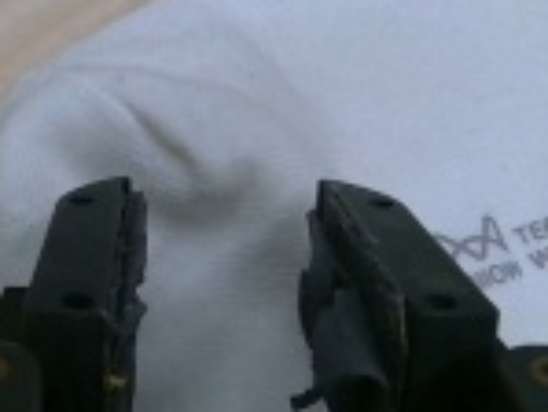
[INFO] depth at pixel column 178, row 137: 10 cm
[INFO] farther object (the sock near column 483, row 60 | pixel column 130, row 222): The sock near column 483, row 60
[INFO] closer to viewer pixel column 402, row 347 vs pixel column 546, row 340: Pixel column 402, row 347
